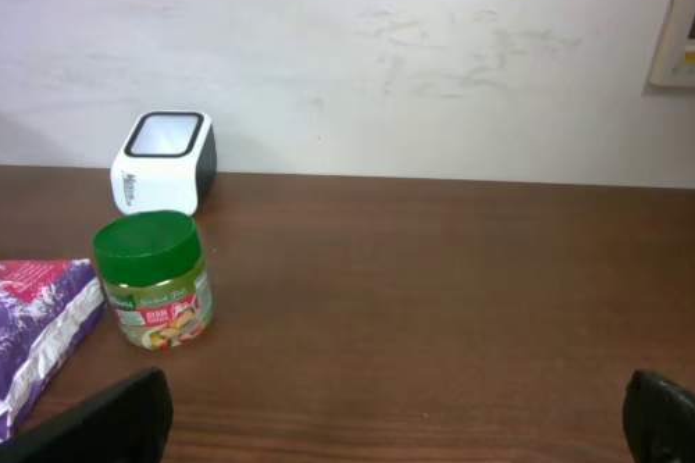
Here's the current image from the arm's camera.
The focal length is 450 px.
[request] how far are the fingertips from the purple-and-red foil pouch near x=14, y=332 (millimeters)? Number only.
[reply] 293
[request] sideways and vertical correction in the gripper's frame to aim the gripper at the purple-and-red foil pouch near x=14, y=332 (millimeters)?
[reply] 232 to the left, then 101 down
